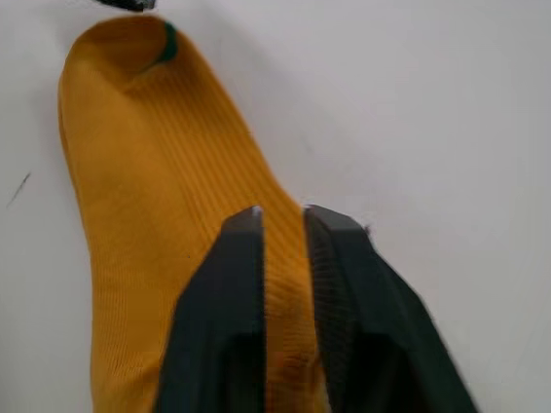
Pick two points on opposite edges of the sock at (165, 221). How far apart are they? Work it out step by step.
Real span ≈ 8.1 cm
Opposite edges: (85, 231), (298, 205)
Span in pixels = √((298 - 85)² + (231 - 205)²) = 215 px
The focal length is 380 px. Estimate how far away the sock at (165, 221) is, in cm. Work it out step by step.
Distance = focal length · real span / span in pixels = 380 · 8.1 / 215 = 14.3 cm
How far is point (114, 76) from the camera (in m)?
0.186
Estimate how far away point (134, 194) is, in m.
0.147
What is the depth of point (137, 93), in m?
0.185
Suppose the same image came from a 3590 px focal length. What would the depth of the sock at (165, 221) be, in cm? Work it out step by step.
Distance = focal length · real span / span in pixels = 3590 · 8.1 / 215 = 135.3 cm
